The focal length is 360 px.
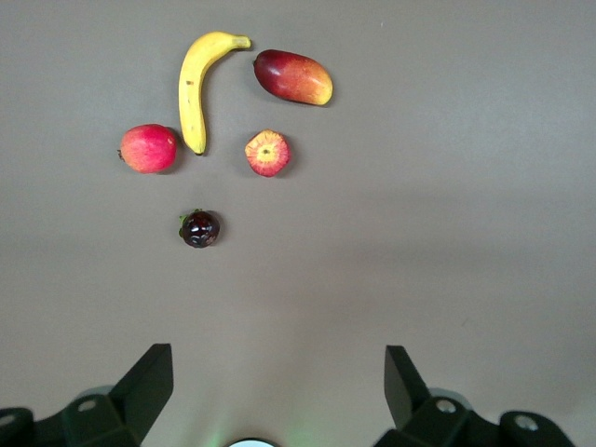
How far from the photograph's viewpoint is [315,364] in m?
0.677

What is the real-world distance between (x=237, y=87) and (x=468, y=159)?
0.395 meters

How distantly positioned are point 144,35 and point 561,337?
891 mm

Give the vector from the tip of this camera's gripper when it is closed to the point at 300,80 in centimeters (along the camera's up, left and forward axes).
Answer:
(27.4, -0.9, 35.4)

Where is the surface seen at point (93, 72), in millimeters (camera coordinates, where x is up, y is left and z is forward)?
(246, 328, 565)

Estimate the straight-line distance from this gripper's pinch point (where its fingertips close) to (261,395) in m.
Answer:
0.591

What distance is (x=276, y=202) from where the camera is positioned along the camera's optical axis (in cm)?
61.1

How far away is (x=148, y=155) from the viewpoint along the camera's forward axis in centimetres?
52.7

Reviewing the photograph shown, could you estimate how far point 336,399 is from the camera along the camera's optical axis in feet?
2.273

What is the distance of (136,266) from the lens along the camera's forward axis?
635 millimetres

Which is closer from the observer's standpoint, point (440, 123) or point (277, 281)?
point (440, 123)

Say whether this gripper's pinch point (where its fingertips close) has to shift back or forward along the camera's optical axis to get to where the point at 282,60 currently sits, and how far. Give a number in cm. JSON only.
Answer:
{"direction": "forward", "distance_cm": 34.8}

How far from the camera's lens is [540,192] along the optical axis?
0.607 m

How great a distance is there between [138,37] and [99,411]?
1.979 ft

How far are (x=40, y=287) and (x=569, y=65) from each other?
0.966 meters

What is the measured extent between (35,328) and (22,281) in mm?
91

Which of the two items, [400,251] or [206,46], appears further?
[400,251]

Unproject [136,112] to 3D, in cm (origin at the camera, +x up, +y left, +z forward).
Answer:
(18.6, 26.6, 57.9)

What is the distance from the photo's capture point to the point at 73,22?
1.805 feet

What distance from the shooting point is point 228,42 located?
53.1 cm

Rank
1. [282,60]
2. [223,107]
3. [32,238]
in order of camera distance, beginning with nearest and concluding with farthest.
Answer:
[282,60] < [223,107] < [32,238]

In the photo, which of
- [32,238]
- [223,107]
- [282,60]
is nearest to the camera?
[282,60]

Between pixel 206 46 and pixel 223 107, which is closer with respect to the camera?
pixel 206 46

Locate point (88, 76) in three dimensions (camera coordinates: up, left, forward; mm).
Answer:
(239, 338, 567)

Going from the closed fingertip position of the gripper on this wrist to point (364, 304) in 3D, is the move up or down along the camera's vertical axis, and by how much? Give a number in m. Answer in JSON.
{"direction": "down", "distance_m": 0.077}

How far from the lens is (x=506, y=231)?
621 millimetres

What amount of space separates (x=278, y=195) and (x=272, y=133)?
0.115 metres
